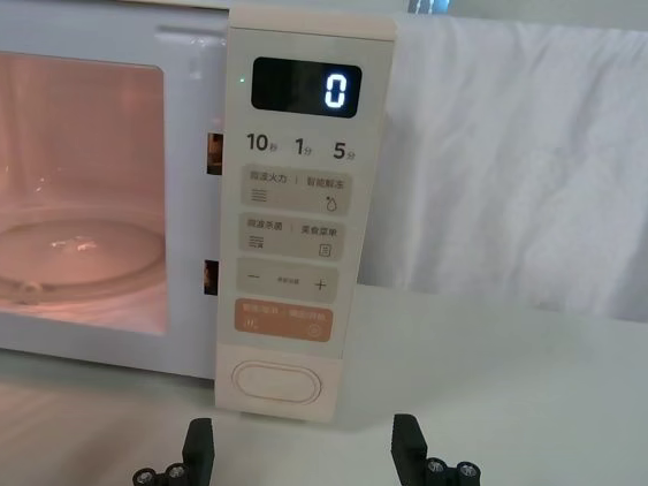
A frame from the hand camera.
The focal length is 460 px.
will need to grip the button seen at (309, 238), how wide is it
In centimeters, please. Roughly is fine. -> about 2 cm
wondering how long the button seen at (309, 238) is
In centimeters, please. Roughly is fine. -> about 6 cm
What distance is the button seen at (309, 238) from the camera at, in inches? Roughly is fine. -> about 10 in
